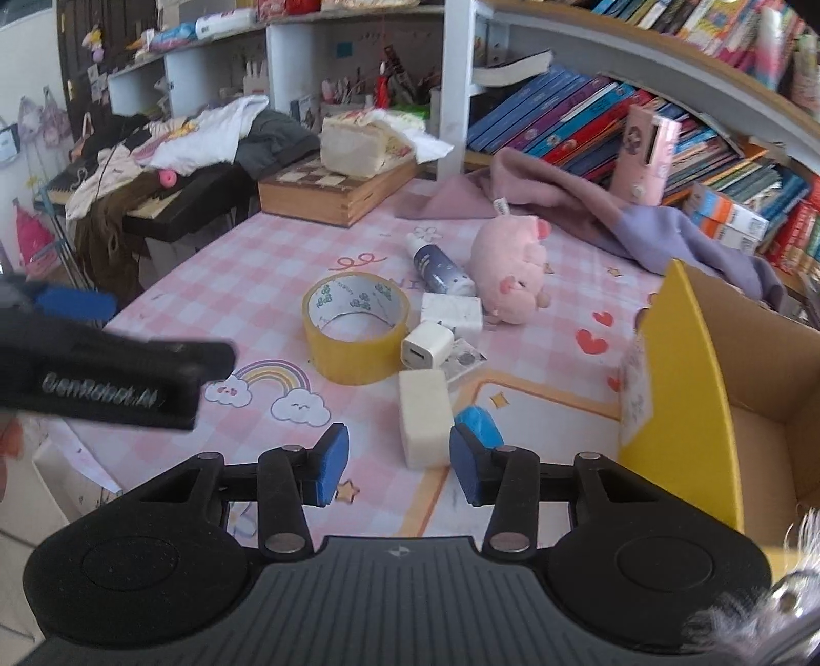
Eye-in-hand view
Q: Which of the cardboard box at (687, 389) and the pink checked cloth at (245, 267) is the camera farther from?
A: The pink checked cloth, by depth.
Q: Which is farther out, the white block at (423, 420) or the pink plush pig at (513, 271)?
A: The pink plush pig is the more distant one.
Q: closer one? the dark bottle at (440, 269) / the white charger cube at (428, 350)
A: The white charger cube, I think.
Q: will need to grip the dark bottle at (440, 269), how wide is it
Measure in mm.
A: It measures about 36 millimeters.
